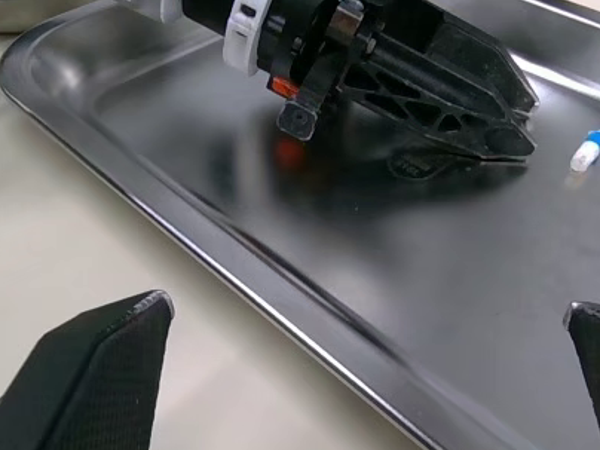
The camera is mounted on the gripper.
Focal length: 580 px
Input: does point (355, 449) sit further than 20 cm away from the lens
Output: No
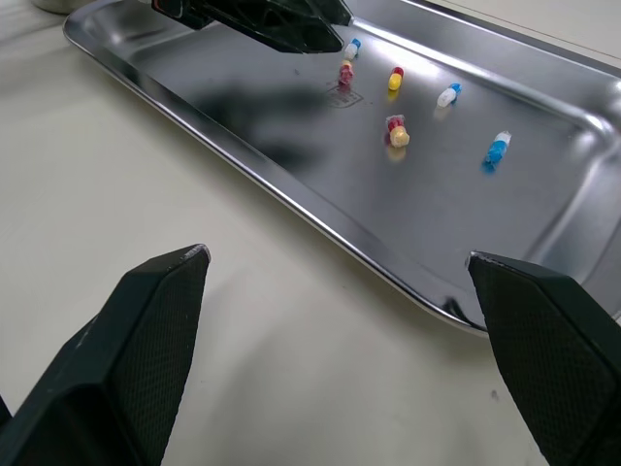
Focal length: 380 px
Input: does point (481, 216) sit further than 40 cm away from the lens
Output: No
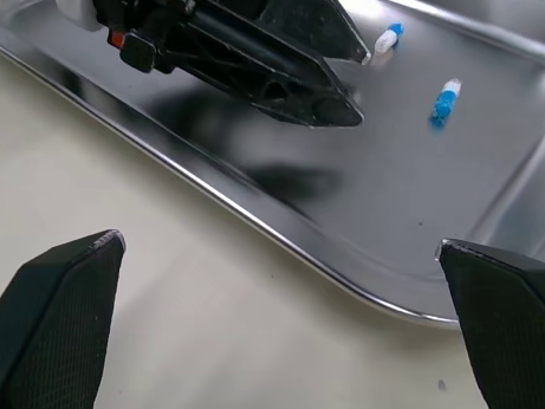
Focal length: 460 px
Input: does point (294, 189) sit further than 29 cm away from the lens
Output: No
